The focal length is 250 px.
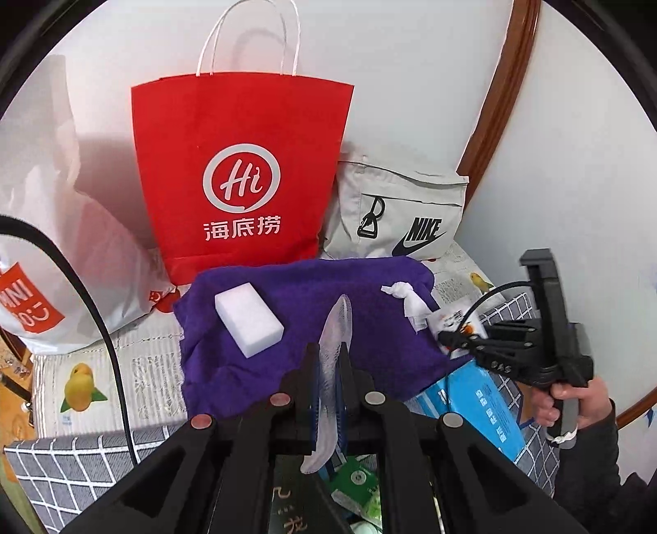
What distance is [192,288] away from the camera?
11.26 inches

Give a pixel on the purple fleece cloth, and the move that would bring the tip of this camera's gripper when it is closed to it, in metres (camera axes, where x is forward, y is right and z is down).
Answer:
(311, 324), offset (0.197, -0.015, 0.016)

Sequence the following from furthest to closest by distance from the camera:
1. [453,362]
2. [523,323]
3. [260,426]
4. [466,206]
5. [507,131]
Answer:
1. [466,206]
2. [507,131]
3. [453,362]
4. [523,323]
5. [260,426]

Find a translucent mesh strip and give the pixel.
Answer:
(337,328)

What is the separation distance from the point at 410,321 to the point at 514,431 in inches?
9.01

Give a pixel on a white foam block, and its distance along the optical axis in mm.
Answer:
(249, 321), 271 mm

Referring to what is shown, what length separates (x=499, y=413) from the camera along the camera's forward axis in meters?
0.223

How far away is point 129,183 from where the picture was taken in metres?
0.279

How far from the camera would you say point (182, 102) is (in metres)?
0.156

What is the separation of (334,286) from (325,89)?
26.8 centimetres

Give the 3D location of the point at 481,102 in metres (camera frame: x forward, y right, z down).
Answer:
(0.434, 0.415, -0.483)

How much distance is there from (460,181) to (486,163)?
24.3cm

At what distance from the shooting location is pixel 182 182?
21.8 centimetres

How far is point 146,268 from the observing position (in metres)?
0.277

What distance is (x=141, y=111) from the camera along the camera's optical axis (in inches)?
5.59

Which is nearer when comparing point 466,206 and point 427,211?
point 427,211

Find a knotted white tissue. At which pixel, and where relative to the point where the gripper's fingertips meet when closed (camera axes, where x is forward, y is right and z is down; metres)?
(410, 304), offset (0.237, 0.132, -0.007)

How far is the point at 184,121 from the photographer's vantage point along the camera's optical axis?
6.73 inches

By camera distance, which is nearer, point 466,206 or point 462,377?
point 462,377

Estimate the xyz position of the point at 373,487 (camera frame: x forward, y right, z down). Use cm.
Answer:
(19.8, 5.2, 21.1)

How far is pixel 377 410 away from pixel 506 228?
2.368ft
